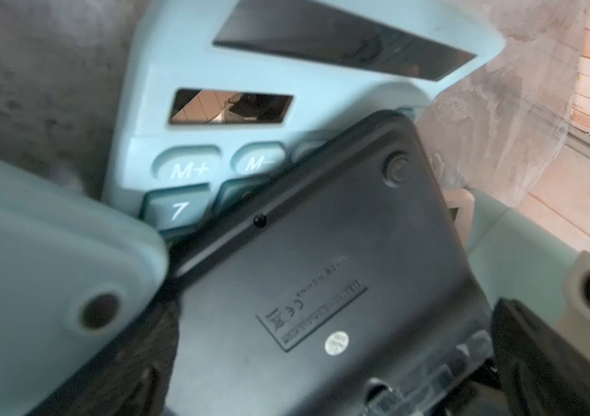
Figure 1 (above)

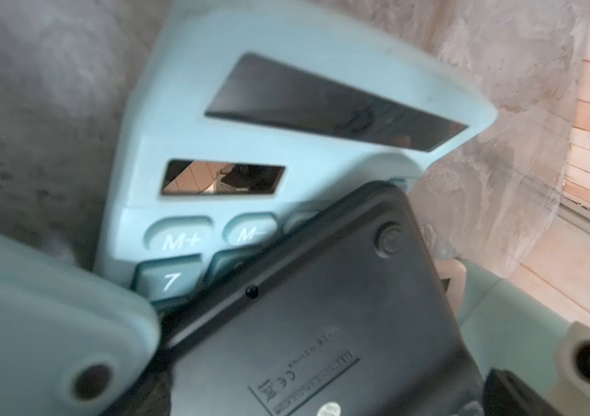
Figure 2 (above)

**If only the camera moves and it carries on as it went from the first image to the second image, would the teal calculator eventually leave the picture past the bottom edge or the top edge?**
the bottom edge

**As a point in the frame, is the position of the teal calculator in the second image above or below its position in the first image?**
below

